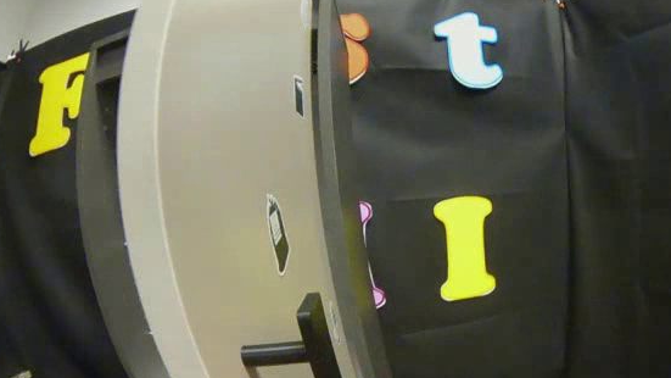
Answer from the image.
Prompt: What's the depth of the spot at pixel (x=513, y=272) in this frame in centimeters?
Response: 89.8 cm.

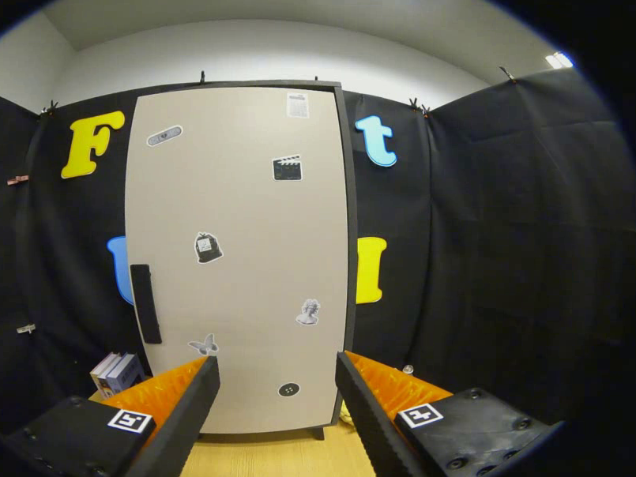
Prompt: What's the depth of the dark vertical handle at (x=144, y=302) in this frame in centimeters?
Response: 28.4 cm.

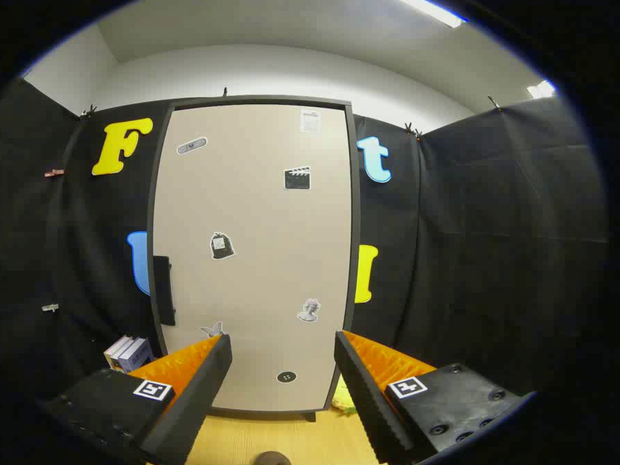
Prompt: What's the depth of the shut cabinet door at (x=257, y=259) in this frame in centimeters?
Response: 32.4 cm.

